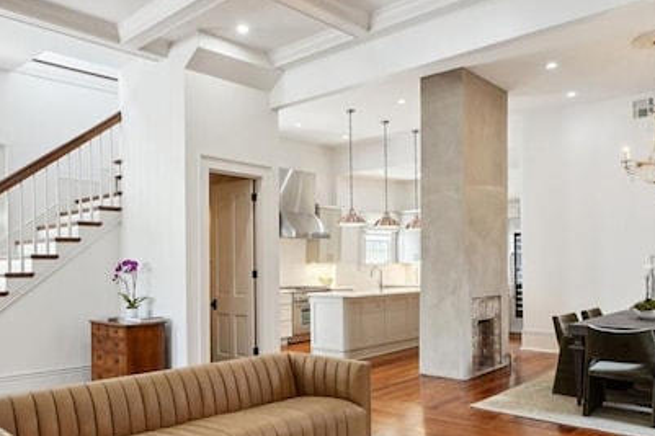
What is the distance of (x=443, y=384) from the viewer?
5.88m

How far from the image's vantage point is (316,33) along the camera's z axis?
225 inches

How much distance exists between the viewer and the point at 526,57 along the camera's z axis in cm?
607

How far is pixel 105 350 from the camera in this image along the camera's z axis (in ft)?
17.6

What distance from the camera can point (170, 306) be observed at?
553 cm

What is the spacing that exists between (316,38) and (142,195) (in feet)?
8.00

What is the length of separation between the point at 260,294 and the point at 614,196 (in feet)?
16.2

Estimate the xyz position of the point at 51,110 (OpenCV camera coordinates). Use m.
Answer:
(-3.52, -1.36, 7.06)

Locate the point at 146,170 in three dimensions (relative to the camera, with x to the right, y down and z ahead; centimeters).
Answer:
(-195, -50, 595)

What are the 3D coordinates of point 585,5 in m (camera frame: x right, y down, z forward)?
(1.91, -1.57, 4.41)

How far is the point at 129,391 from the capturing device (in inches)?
115

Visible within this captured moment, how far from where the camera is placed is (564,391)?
5.34 metres

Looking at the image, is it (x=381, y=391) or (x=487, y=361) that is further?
(x=487, y=361)

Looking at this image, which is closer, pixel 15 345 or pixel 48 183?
pixel 15 345

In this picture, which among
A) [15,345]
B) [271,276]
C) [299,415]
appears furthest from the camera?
[271,276]

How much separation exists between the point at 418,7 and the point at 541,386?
390 cm

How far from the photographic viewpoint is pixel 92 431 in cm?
271

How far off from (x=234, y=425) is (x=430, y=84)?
188 inches

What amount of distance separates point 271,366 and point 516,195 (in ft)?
29.1

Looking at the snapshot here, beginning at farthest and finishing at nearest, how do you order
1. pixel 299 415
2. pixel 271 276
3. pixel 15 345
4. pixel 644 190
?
1. pixel 644 190
2. pixel 271 276
3. pixel 15 345
4. pixel 299 415

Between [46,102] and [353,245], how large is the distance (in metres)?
5.81

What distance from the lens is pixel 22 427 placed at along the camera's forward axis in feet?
8.20

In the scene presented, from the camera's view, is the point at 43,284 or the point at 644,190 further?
the point at 644,190
